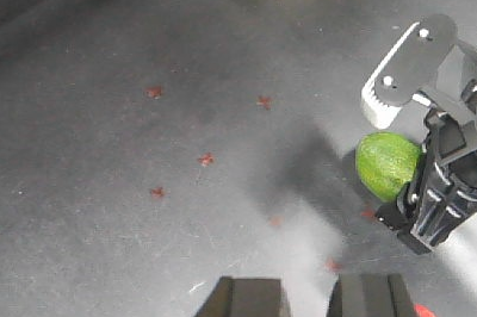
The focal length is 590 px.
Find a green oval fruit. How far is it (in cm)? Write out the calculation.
Pixel: (388, 156)
Edge pixels: (365, 185), (404, 137)
Span in the image = √((404 - 365)² + (185 - 137)²) = 62 px
Actual span ≈ 5.0 cm
Distance from the camera = focal length × actual span / span in the image = 590 × 5.0 / 62 = 47.6 cm
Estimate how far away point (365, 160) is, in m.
0.474
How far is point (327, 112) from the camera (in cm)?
52.5
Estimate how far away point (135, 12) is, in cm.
53.8
